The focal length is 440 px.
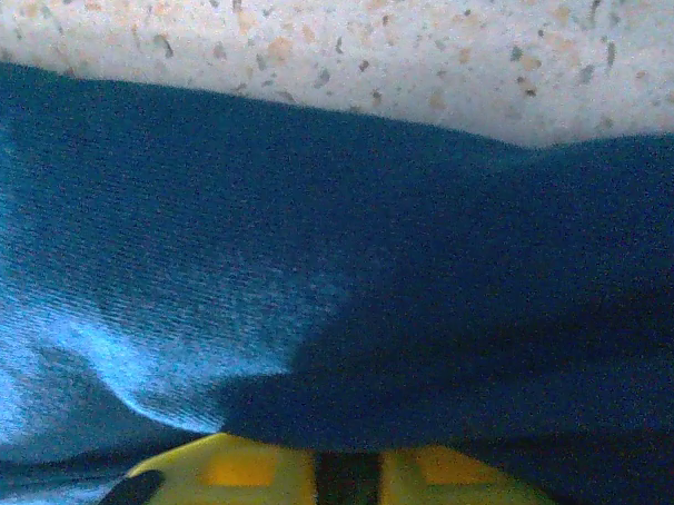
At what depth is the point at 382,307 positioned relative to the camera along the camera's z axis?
0.066m

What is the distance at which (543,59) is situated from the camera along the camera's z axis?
69 millimetres

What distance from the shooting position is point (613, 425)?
2.46 inches

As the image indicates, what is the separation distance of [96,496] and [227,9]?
0.339ft

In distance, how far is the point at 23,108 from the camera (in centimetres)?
7.8

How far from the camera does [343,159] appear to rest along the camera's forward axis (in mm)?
70

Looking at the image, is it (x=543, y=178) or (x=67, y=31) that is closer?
(x=543, y=178)

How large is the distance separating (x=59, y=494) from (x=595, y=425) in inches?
4.32

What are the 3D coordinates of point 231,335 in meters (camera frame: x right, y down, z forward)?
(-0.017, 0.013, 0.071)

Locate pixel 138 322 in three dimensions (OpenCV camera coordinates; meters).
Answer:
(-0.033, 0.012, 0.073)

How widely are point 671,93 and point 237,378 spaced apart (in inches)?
3.23

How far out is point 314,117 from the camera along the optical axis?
0.074 m

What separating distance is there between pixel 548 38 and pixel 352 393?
64mm

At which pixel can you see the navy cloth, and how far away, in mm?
(316, 269), 67 mm

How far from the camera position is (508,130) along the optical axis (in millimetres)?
73

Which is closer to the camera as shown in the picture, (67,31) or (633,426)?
(633,426)

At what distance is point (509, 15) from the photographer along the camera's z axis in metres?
0.068
